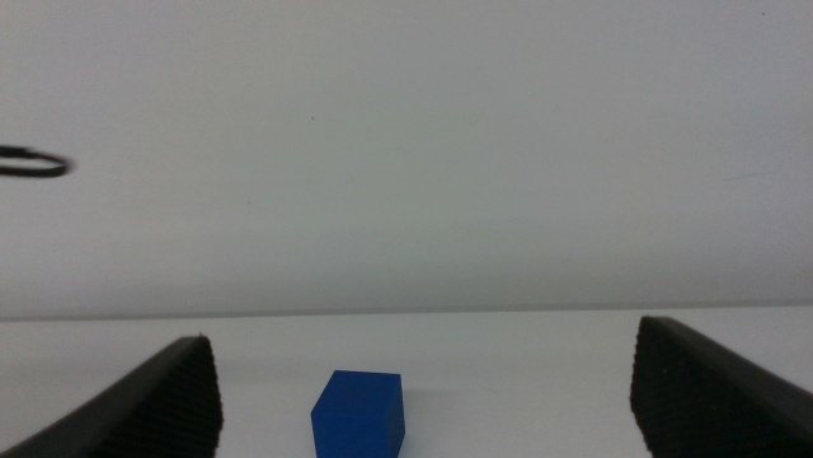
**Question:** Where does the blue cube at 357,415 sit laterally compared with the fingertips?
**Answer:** left: 3.7 centimeters

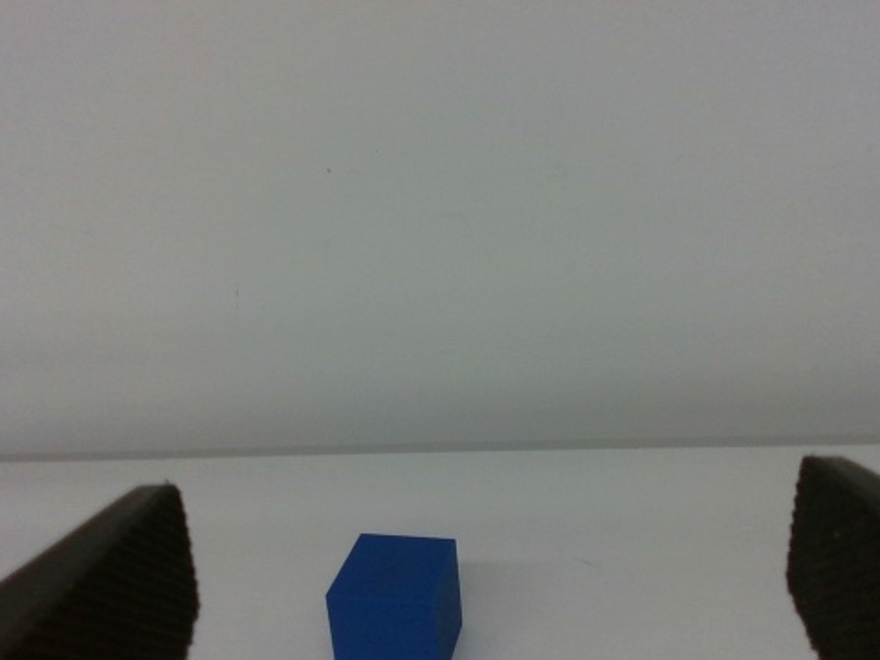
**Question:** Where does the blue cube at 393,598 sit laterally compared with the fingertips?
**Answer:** left: 3.7 centimeters

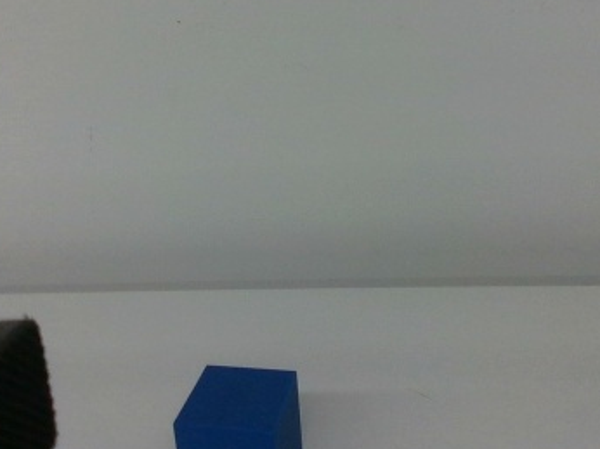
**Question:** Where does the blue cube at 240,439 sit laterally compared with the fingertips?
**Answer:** left: 3.7 centimeters

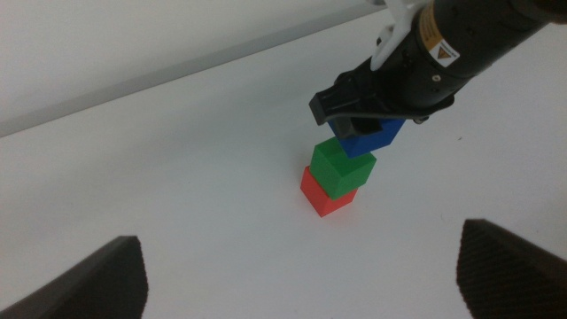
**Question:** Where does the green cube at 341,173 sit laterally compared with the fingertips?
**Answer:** right: 5.7 centimeters

